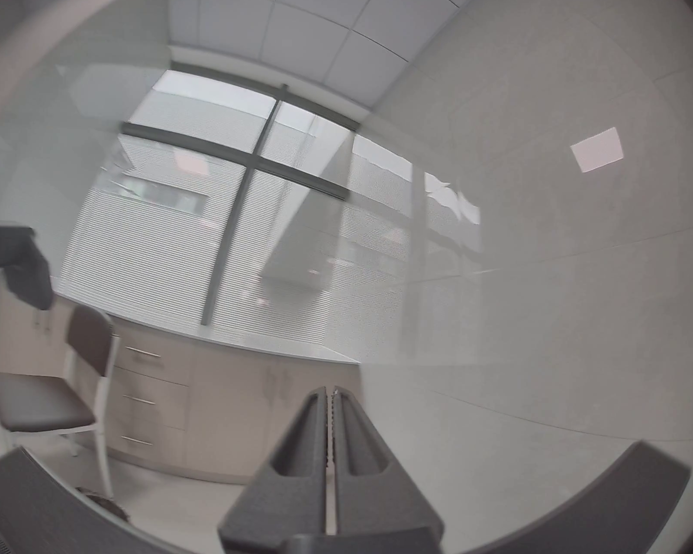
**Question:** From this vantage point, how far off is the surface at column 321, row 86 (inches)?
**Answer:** 61.3 inches

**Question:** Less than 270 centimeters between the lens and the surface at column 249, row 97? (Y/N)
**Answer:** Y

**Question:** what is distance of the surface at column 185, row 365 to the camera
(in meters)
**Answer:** 0.783 meters

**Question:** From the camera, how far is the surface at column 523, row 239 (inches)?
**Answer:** 20.2 inches

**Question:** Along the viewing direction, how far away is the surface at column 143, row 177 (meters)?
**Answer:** 1.094 meters

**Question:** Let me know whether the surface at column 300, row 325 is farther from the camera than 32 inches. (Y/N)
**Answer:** Y

